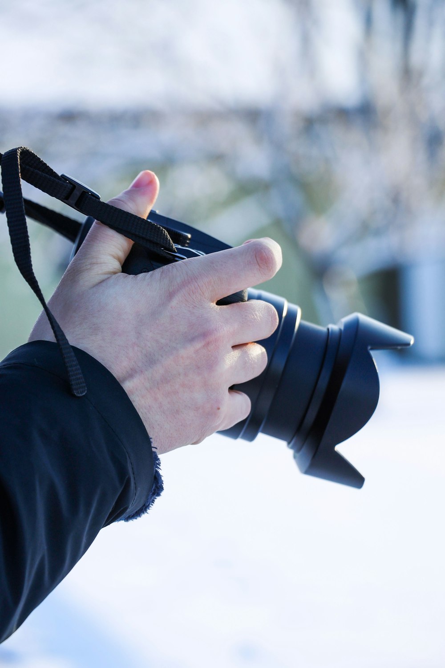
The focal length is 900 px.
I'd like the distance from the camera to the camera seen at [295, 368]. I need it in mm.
464 mm
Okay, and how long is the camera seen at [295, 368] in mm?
195 mm
